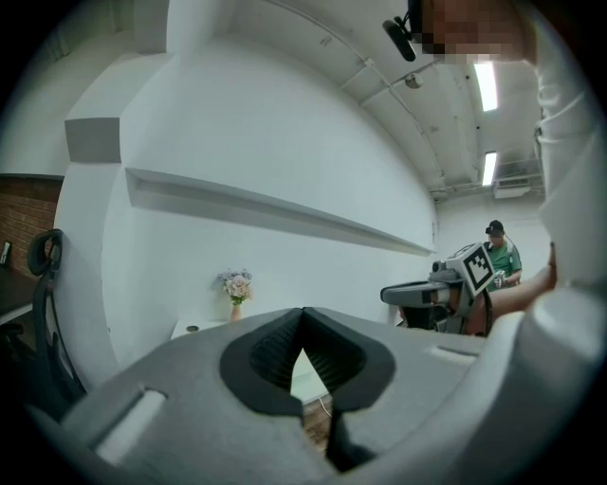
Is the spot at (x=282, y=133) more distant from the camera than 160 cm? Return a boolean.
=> false
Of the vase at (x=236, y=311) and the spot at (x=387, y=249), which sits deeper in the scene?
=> the spot at (x=387, y=249)
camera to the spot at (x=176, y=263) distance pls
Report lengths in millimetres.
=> 607 mm
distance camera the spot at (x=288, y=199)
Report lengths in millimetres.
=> 790 mm
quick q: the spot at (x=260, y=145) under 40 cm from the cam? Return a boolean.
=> false
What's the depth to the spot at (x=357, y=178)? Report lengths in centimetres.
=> 116.8 cm
